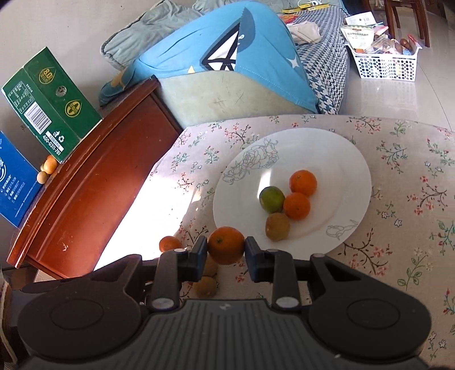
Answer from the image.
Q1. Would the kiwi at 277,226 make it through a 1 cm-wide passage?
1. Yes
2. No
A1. 2

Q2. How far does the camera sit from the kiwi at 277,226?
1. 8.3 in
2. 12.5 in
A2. 1

